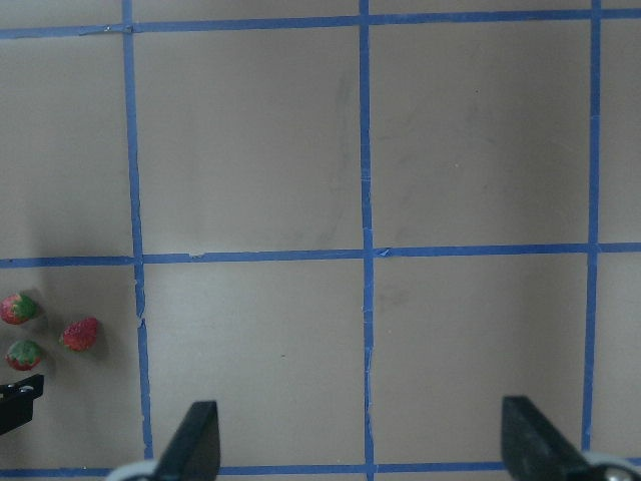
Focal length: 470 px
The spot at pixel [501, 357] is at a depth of 499 mm.
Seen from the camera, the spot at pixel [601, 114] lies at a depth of 476 mm.
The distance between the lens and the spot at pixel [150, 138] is 481 mm.
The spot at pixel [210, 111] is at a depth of 478 mm.
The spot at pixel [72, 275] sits 493 mm from the camera.
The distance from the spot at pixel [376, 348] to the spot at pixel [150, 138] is 323 mm.
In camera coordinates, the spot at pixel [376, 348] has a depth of 499 mm.
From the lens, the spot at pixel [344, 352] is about 499 mm away.
